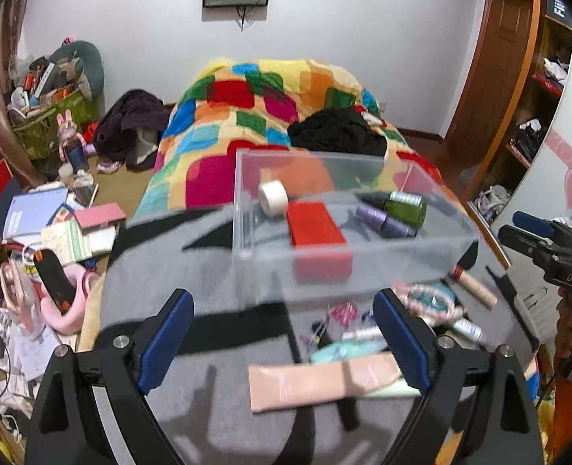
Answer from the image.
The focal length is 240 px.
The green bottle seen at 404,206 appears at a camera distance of 28 cm.
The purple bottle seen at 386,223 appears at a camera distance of 28 cm.
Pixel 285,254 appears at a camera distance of 17 cm.
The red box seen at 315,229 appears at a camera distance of 26 cm.
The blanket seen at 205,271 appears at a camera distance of 23 cm.
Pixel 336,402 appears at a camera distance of 15 cm.
